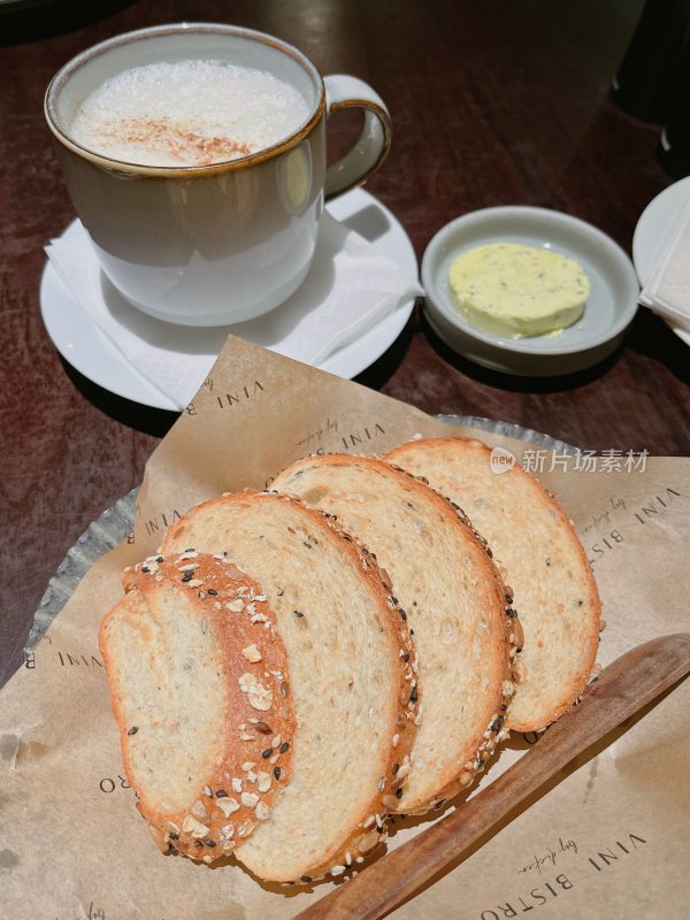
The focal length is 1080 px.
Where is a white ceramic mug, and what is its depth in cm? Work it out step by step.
Pixel: (211, 206)
Edge pixels: (83, 220), (390, 133)
Apparent size = sqrt((390 - 83)^2 + (220 - 133)^2) = 319 px
Physical size ≈ 11.2 cm
Depth = focal length * physical size / apparent size = 1080 * 11.2 / 319 = 37.9 cm
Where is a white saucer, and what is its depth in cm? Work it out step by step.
Pixel: (144, 392)
Edge pixels: (61, 351), (416, 268)
Apparent size = sqrt((416 - 61)^2 + (351 - 268)^2) = 365 px
Physical size ≈ 13.9 cm
Depth = focal length * physical size / apparent size = 1080 * 13.9 / 365 = 41.1 cm
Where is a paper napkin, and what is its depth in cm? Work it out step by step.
Pixel: (284, 329)
Edge pixels: (94, 322), (419, 291)
Apparent size = sqrt((419 - 94)^2 + (322 - 291)^2) = 326 px
Physical size ≈ 12.6 cm
Depth = focal length * physical size / apparent size = 1080 * 12.6 / 326 = 41.7 cm
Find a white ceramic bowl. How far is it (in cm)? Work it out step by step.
Pixel: (539, 234)
Edge pixels: (422, 270), (636, 309)
Apparent size = sqrt((636 - 422)^2 + (309 - 270)^2) = 218 px
Physical size ≈ 9.1 cm
Depth = focal length * physical size / apparent size = 1080 * 9.1 / 218 = 45.1 cm
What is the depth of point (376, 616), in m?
0.330
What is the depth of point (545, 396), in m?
0.434
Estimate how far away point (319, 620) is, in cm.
32.8
